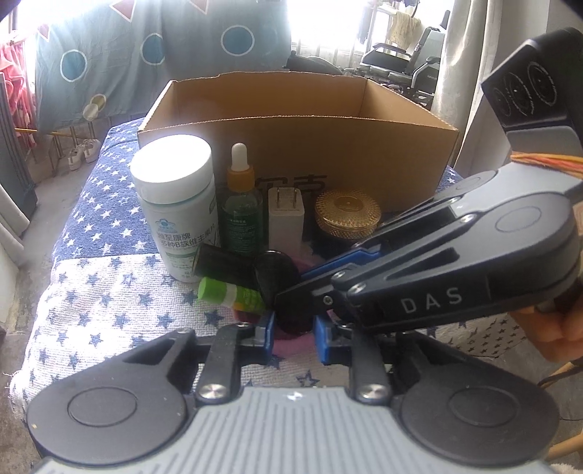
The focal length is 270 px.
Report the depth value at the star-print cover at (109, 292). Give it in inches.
approx. 7.6 inches
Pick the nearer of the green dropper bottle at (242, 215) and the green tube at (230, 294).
the green tube
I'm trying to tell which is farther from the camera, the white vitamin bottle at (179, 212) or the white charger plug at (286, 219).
the white charger plug
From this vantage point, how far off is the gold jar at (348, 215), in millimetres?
approx. 218 millimetres
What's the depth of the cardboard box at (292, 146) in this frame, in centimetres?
approx. 20.9 centimetres
